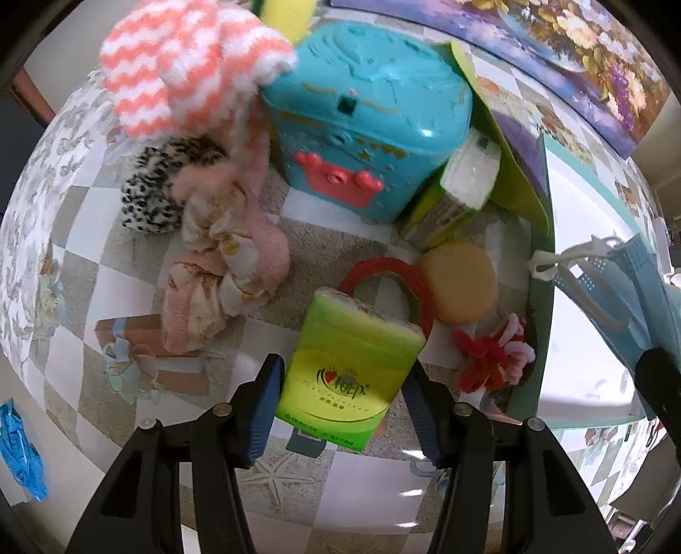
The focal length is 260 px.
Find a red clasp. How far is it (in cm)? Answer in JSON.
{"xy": [339, 182], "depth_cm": 11.5}
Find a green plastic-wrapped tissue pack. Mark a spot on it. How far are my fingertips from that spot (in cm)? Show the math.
Where the fingertips would meet: at (338, 360), depth ≈ 13.1 cm
Green plastic-wrapped tissue pack: at (350, 368), depth ≈ 10.0 cm
Forward = object depth - fingertip depth = 10.0 - 13.1 = -3.1 cm
Right of the fingertips ≈ 0.5 cm
Down from the fingertips ≈ -0.5 cm
Total distance = √(forward² + right² + down²) = √((-3.1)² + 0.5² + (-0.5)²) = 3.2 cm
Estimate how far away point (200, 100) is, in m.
0.074
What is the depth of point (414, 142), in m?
0.072
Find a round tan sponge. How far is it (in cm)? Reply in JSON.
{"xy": [461, 283], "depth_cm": 13.5}
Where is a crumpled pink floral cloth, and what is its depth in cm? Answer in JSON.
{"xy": [221, 272], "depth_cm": 11.4}
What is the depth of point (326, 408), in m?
0.102
